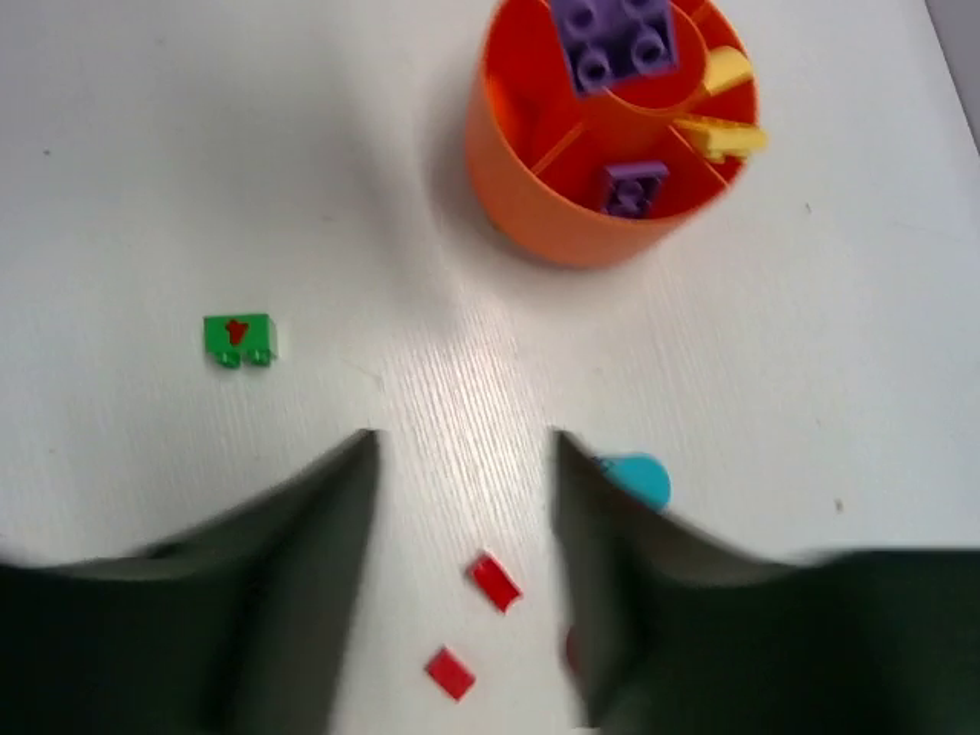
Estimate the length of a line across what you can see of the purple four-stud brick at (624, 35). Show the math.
Actual size ≈ 3.8 cm
Opposite edges: (562, 49), (673, 25)
Size in pixels = √((673 - 562)² + (49 - 25)²) = 114 px
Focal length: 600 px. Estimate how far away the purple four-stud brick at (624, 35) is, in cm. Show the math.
Distance = focal length · actual size / size in pixels = 600 · 3.8 / 114 = 20.0 cm
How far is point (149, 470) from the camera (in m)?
0.317
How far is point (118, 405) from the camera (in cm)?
31.9
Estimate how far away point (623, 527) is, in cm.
8.7
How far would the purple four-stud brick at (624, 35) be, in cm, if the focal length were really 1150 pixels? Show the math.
Distance = focal length · actual size / size in pixels = 1150 · 3.8 / 114 = 38.3 cm
